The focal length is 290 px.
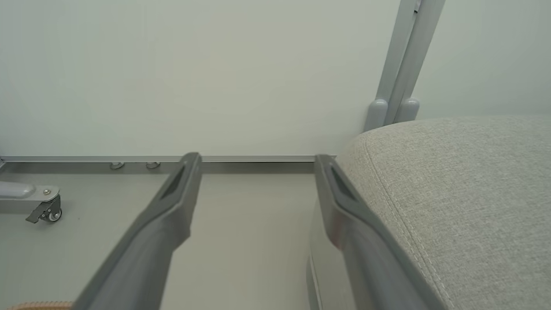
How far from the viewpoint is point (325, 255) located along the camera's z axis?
14.90 inches

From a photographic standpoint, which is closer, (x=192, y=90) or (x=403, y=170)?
(x=403, y=170)

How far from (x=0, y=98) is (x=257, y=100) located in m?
0.587

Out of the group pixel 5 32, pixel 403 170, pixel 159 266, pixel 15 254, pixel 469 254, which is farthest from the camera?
pixel 15 254

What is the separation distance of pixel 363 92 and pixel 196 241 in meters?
0.482

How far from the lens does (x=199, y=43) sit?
53.2 cm

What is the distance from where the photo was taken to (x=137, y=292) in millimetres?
62

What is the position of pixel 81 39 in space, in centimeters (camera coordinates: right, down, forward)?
(-37.9, -22.7, 50.3)

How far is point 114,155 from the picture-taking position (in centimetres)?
68.6

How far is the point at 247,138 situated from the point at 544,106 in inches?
26.91

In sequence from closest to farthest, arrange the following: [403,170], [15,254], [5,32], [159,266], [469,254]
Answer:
[159,266] < [469,254] < [403,170] < [5,32] < [15,254]

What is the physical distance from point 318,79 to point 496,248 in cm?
44.5

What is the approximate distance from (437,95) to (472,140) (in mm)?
368

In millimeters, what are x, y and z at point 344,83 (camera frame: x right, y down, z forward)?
(147, -152, 609)

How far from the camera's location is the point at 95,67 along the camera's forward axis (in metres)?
0.540

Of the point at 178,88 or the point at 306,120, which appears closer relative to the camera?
the point at 178,88

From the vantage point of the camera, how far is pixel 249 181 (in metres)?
0.755

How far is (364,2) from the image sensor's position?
1.680ft

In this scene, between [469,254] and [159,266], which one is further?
[469,254]

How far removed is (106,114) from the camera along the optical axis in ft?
2.005

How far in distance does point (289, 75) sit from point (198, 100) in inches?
8.12

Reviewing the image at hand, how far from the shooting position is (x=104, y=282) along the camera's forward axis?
60 mm

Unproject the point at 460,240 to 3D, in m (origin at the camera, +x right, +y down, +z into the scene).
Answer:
(0.143, 0.066, 0.235)
